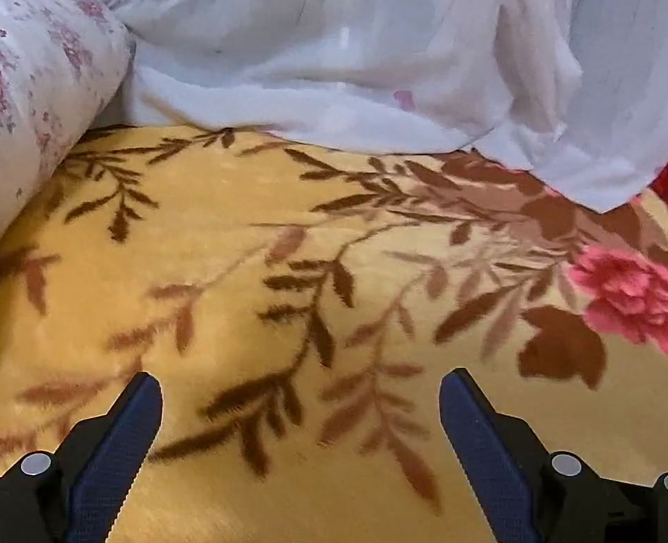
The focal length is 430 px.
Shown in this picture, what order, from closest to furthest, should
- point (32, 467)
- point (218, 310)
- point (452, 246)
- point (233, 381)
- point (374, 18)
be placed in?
point (32, 467) → point (233, 381) → point (218, 310) → point (452, 246) → point (374, 18)

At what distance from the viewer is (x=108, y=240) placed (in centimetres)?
35.4

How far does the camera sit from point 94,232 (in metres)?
0.358

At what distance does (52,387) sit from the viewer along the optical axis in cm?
23.7

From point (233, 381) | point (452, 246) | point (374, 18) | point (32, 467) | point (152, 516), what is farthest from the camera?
point (374, 18)

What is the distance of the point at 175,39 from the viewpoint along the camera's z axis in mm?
509

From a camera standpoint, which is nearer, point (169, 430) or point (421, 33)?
point (169, 430)

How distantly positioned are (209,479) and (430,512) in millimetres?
121

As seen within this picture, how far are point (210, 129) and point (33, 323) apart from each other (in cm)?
37.6

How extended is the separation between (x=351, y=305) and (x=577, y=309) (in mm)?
223

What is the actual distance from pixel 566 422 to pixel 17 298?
17.76 inches

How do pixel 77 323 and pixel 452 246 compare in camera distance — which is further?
pixel 452 246

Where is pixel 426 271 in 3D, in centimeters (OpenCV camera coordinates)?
(8.3, 0.0, 37.9)

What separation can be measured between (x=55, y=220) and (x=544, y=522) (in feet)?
1.450

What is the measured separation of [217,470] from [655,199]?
2.310 ft

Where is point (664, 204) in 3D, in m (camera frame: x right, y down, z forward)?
(0.538, -0.104, 0.538)

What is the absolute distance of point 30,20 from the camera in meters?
0.298

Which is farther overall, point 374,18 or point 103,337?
point 374,18

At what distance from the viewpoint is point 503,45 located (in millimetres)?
479

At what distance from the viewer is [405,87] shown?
0.538m

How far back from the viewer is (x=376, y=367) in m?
0.301

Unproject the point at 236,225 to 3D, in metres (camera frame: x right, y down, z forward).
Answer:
(-0.094, -0.044, 0.407)

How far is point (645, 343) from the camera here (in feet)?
1.108
